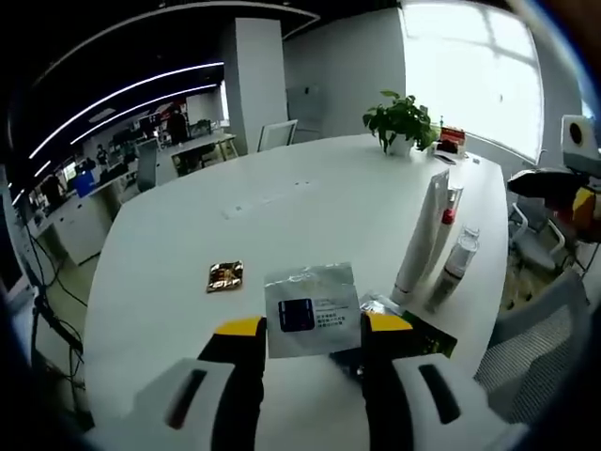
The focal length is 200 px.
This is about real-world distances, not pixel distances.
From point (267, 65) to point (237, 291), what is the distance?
3.052m

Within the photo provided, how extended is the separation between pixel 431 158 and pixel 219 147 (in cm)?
317.3

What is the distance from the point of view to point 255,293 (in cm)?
28.5

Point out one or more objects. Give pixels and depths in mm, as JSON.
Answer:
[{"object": "white desk", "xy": [282, 216], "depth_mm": 464}]

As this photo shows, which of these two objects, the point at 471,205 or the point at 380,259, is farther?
the point at 471,205

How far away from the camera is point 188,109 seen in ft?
13.370

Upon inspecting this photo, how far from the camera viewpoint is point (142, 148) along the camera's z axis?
219.4 cm

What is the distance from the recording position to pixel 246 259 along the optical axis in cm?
35.0

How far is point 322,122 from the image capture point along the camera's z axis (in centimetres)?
299.0

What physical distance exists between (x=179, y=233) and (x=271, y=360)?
39.5cm

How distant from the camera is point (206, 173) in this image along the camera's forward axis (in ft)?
2.789

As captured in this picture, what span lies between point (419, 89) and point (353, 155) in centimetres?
190.6

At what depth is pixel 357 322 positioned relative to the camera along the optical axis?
11.6cm

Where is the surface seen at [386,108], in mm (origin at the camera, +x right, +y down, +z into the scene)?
(402, -570, 791)

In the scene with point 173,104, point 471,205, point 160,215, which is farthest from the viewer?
point 173,104

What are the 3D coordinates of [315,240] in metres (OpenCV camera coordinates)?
(0.021, 0.029, 0.386)

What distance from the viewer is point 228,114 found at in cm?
262.8

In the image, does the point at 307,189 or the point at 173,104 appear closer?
the point at 307,189
